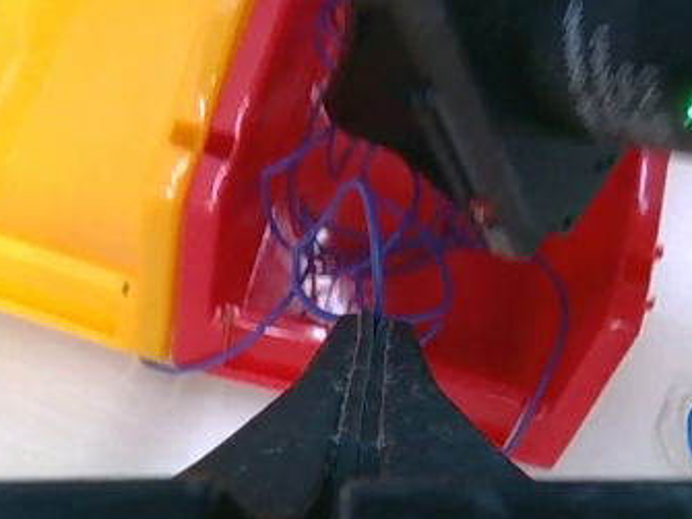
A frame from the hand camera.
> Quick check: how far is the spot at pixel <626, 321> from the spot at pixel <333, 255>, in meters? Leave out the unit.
0.104
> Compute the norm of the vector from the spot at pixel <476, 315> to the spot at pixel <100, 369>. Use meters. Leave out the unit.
0.125
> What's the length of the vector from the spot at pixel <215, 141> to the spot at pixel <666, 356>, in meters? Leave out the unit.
0.171
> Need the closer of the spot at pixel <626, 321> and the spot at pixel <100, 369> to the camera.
spot at pixel <626, 321>
